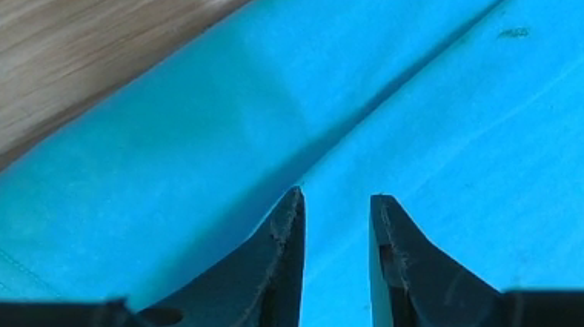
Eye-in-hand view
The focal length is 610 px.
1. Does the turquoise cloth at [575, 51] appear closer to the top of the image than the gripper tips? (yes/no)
Yes
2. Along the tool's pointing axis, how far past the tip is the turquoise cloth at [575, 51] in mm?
67
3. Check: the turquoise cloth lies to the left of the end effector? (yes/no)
No
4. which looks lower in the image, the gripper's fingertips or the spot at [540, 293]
The spot at [540, 293]
